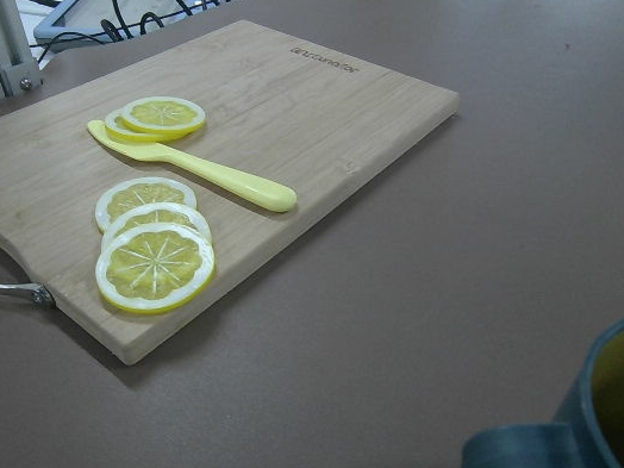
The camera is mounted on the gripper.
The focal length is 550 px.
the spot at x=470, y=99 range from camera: 47 cm
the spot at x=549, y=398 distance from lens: 25 cm
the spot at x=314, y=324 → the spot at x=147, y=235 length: 10 cm
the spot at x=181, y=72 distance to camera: 46 cm
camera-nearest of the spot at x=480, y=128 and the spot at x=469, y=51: the spot at x=480, y=128
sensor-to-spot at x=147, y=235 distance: 29 cm
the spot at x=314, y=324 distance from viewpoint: 28 cm
